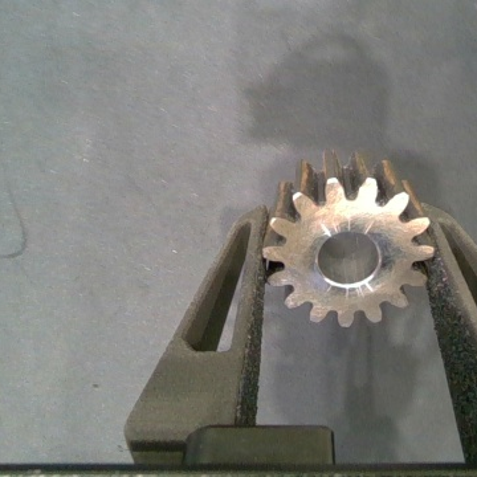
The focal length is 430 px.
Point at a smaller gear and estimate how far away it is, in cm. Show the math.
Location: (347, 252)
Edge pixels: (269, 224), (430, 257)
Apparent size = √((430 − 269)² + (257 − 224)²) = 164 px
Real size ≈ 3.9 cm
Distance = focal length × real size ÷ apparent size = 430 × 3.9 ÷ 164 = 10.2 cm
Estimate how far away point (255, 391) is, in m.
0.084
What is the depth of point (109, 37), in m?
0.179
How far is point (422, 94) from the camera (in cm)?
18.4
